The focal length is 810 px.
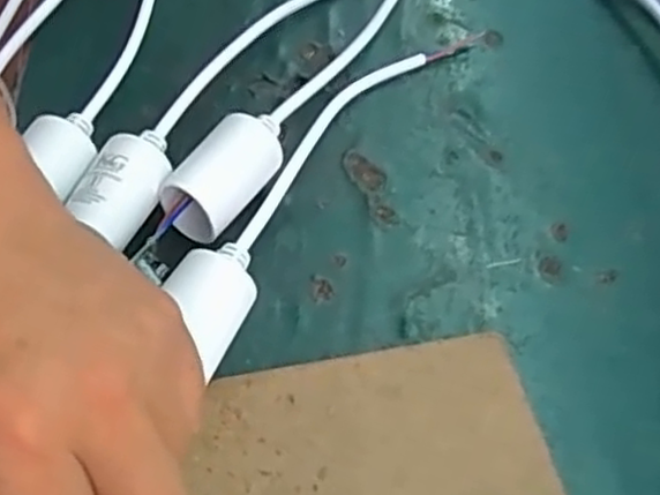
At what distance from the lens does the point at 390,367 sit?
281mm

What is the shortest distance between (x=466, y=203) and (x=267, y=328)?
0.317ft

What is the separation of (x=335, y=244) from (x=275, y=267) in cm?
2.5

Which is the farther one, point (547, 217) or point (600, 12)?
point (600, 12)

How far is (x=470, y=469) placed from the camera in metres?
0.265

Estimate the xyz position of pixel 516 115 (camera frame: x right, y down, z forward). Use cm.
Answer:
(7.6, -5.4, 35.0)

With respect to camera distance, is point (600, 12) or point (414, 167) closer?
point (414, 167)

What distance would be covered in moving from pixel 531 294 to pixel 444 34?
13.0 centimetres

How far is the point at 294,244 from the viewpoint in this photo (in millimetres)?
302

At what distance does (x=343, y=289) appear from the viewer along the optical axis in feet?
0.976

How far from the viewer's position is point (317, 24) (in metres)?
0.364

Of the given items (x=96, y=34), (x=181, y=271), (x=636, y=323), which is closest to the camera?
(x=181, y=271)

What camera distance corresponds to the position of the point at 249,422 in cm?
26.3

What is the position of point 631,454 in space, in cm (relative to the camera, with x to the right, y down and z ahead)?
(10.0, 6.9, 28.2)

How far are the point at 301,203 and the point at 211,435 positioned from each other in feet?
0.328

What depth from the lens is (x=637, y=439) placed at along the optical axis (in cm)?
28.5

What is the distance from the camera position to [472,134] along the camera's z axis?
0.343 metres

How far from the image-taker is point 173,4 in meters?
0.359

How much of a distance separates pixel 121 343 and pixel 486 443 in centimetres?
13.0

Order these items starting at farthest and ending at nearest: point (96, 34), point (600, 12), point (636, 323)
point (600, 12), point (96, 34), point (636, 323)

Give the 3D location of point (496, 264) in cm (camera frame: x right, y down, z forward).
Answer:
(6.1, 0.7, 31.2)

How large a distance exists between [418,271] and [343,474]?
8.4cm
